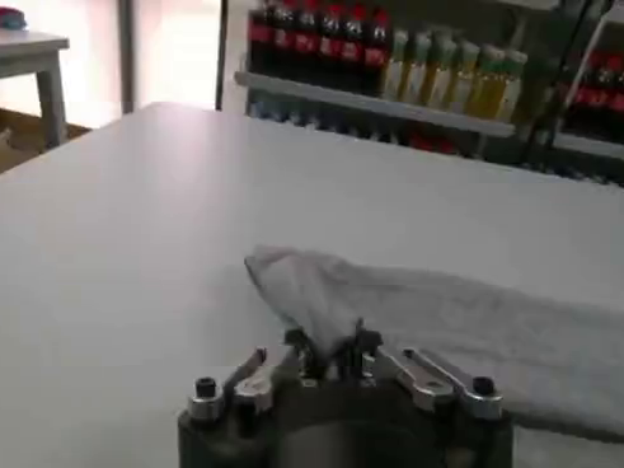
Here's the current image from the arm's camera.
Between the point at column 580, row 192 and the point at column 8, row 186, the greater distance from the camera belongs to the point at column 580, row 192.
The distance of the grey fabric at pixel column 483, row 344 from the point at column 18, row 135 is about 239.4 cm.
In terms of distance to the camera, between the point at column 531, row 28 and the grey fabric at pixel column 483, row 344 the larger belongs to the point at column 531, row 28.
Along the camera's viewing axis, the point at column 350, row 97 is 129.2 cm out.
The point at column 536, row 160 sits 127.9 cm from the camera.
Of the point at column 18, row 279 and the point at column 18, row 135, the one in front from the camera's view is the point at column 18, row 279.
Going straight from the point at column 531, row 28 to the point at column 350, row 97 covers 75.4 cm.
